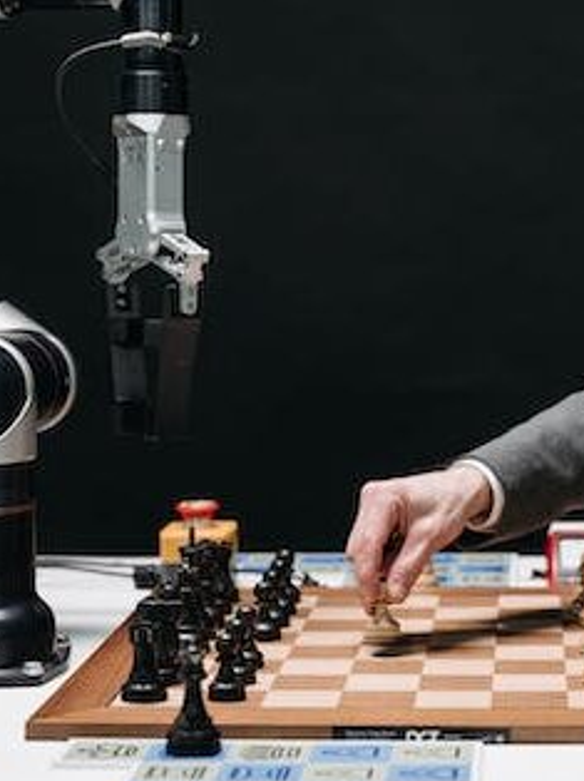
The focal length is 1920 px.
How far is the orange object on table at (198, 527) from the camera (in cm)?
292.6
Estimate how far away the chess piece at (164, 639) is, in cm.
231.1
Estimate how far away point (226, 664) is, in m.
2.211
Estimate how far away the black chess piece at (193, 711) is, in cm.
203.1
